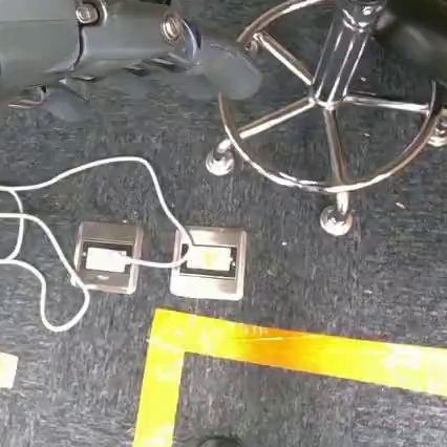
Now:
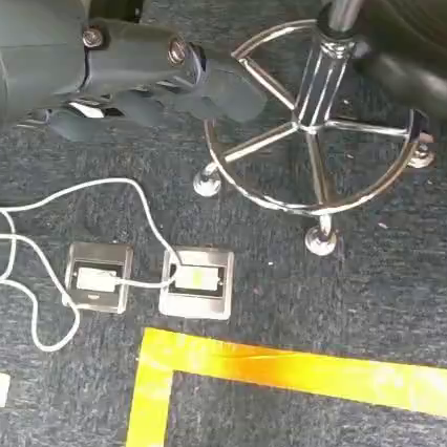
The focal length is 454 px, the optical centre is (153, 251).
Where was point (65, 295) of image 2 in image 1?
[74, 275]
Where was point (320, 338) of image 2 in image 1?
[335, 319]
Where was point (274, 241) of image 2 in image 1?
[288, 221]
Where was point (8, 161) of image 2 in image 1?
[16, 139]
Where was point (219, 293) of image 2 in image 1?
[232, 273]
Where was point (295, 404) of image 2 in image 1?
[309, 386]
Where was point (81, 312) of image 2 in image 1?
[90, 292]
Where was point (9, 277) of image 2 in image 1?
[17, 257]
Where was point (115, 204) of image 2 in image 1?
[126, 183]
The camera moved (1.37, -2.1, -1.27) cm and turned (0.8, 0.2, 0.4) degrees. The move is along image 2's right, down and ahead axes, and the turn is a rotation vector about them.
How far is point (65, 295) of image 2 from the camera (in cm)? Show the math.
Same point in image 1: (74, 275)
Lens distortion: small
Corrected for the turn = (74, 275) rotated by (-0.8, -0.2, -0.4) degrees = (72, 282)
Shift in y = 282 - 295 = -13 px
Pixels from centre = 282 - 251 = 31 px
Depth = (focal length * move down - pixels from centre * move ahead) / shift = (454 * (-2.1) - 31 * (-1.27)) / (-13) = (-953.4 - (-39.37)) / (-13) = -914.03 / (-13) = 70.3 cm
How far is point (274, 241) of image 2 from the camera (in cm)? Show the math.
Same point in image 1: (288, 221)
Lens distortion: small
Corrected for the turn = (288, 221) rotated by (-0.8, -0.2, -0.4) degrees = (286, 226)
Shift in y = 226 - 241 = -15 px
Pixels from centre = 226 - 251 = -25 px
Depth = (focal length * move down - pixels from centre * move ahead) / shift = (454 * (-2.1) - (-25) * (-1.27)) / (-15) = (-953.4 - 31.75) / (-15) = -985.15 / (-15) = 65.7 cm
